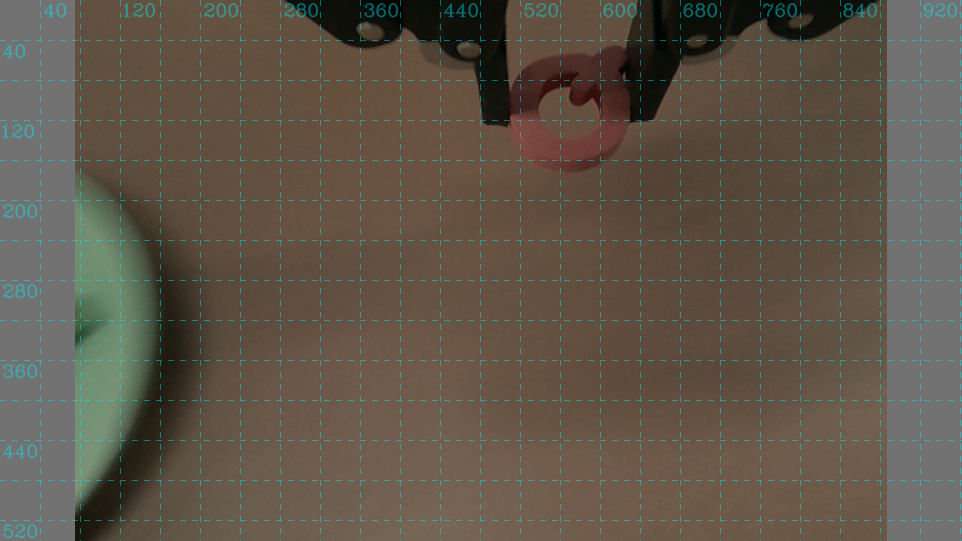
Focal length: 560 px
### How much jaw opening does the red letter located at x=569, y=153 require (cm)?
3.1

